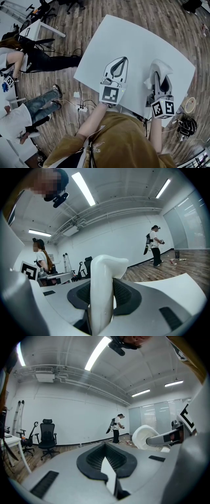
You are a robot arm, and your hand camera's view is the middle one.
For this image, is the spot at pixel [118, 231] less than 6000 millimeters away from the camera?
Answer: Yes.
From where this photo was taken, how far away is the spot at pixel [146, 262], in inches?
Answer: Roughly 83.3 inches.
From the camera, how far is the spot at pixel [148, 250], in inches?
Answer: Roughly 84.9 inches.
